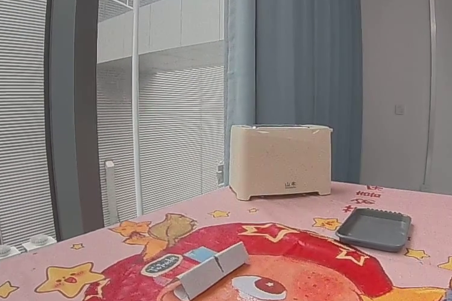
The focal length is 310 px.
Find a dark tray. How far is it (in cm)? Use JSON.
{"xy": [366, 228], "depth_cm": 50.5}
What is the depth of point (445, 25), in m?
2.136
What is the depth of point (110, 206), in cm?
90.8
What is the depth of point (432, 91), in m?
2.262
